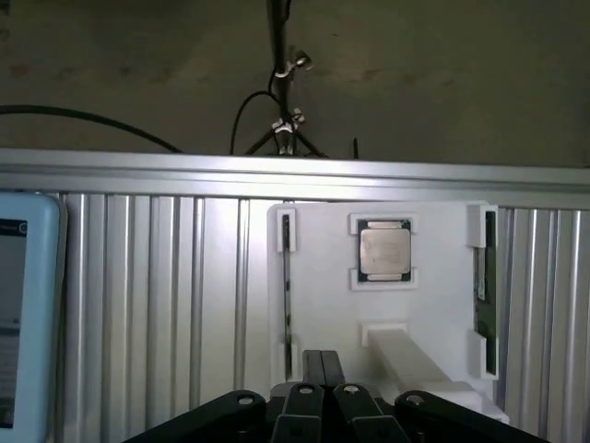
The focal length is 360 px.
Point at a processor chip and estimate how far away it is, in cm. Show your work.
Position in the image: (383, 239)
Edges: (384, 221), (384, 281)
Size in pixels = 281 - 221 = 60 px
Real size ≈ 5.0 cm
Depth = focal length * real size / size in pixels = 360 * 5.0 / 60 = 30.0 cm
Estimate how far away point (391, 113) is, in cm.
118.8
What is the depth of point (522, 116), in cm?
119.8
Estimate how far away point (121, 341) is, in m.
0.321
